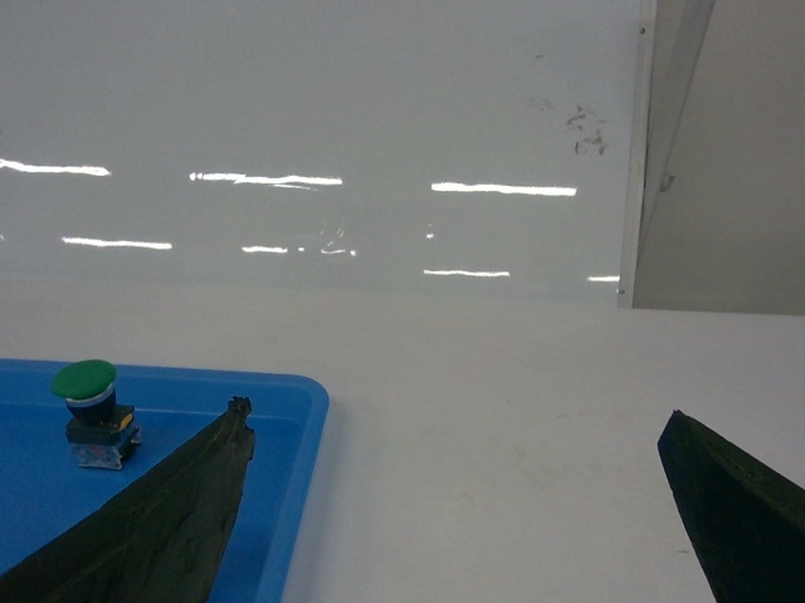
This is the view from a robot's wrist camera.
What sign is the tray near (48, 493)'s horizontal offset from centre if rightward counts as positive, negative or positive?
negative
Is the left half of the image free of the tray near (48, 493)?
no
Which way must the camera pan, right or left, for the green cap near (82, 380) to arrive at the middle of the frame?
left
